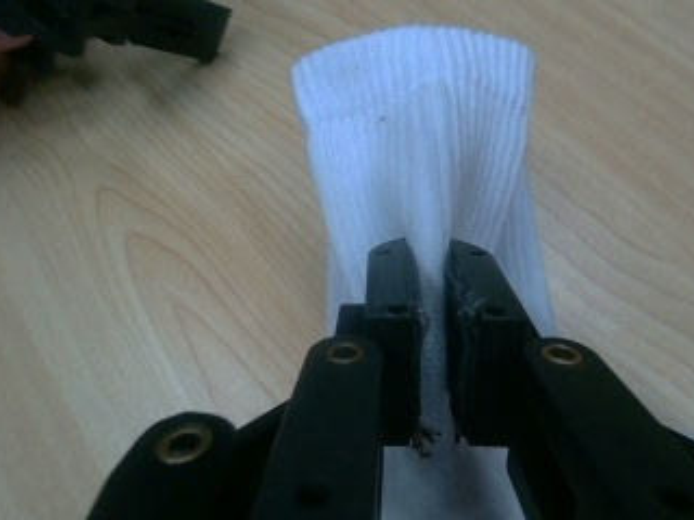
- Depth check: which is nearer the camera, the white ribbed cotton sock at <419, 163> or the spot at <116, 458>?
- The white ribbed cotton sock at <419, 163>.
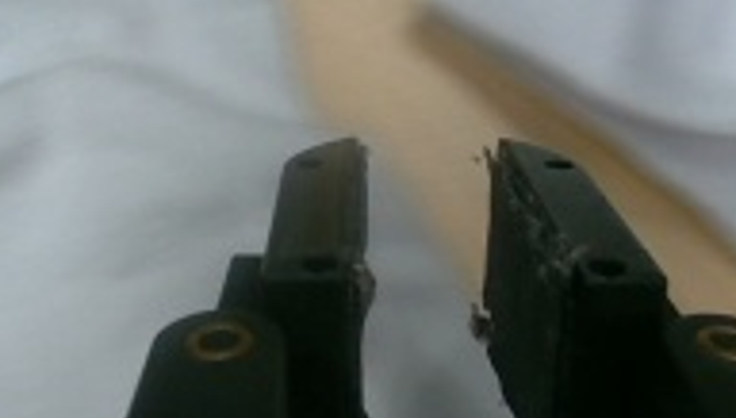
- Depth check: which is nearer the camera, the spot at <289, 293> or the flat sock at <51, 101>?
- The spot at <289, 293>.
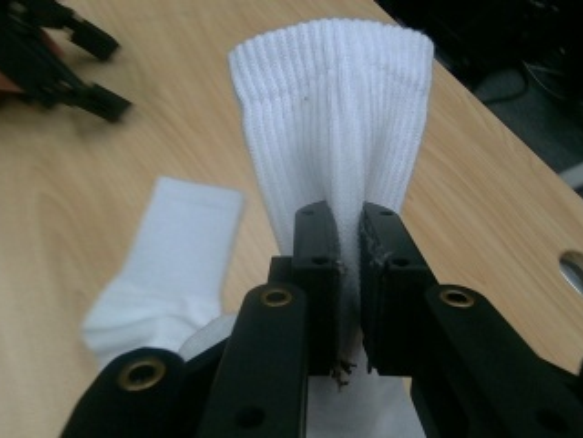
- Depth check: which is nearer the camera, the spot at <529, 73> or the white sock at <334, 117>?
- The white sock at <334, 117>.
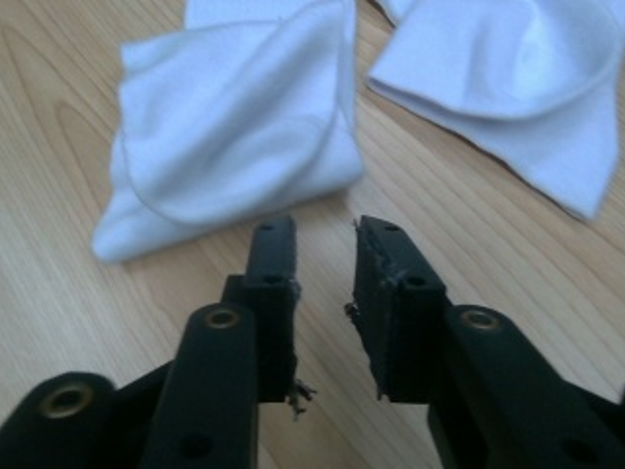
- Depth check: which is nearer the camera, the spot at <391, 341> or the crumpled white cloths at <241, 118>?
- The spot at <391, 341>.
